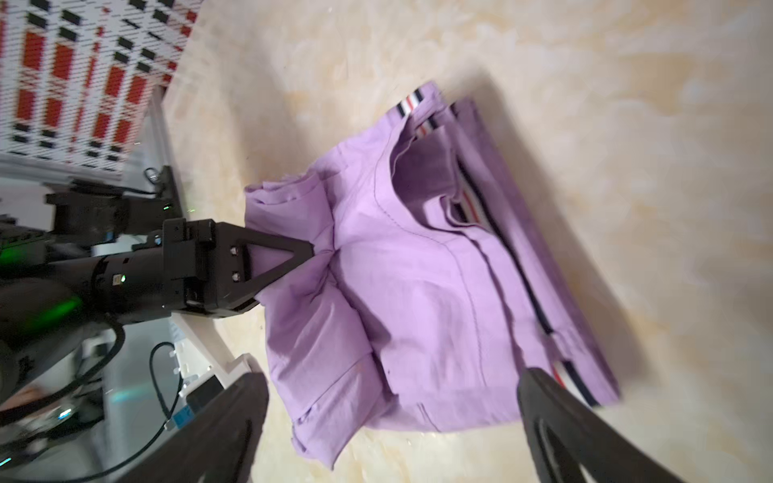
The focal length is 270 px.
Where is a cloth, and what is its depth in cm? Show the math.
Position in the image: (409, 326)
Edges: (325, 154), (462, 429)
Apparent span = sqrt((462 - 325)^2 + (429 - 154)^2) = 307 px
Actual span: about 22.3 cm
Distance = focal length * actual span / apparent span = 270 * 22.3 / 307 = 19.6 cm
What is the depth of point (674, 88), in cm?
13.8
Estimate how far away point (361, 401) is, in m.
0.19
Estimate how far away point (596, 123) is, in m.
0.15
